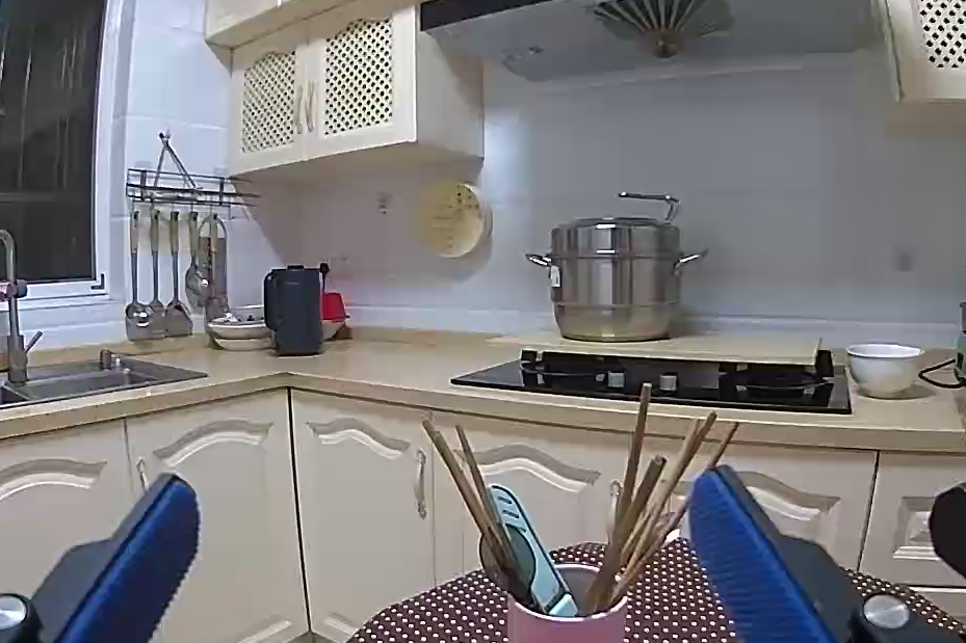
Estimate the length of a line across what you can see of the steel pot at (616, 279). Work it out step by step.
Physical size ~ 29.3 cm
Opposite edges: (552, 308), (681, 248)
Size in pixels = sqrt((681 - 552)**2 + (308 - 248)**2) = 142 px
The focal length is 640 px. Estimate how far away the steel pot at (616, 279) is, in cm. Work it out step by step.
Depth = focal length * physical size / size in pixels = 640 * 29.3 / 142 = 132.1 cm
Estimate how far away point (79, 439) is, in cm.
101.7
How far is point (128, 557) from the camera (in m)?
0.09
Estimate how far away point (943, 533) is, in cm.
10.3
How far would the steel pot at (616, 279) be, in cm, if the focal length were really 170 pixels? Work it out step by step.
Depth = focal length * physical size / size in pixels = 170 * 29.3 / 142 = 35.1 cm
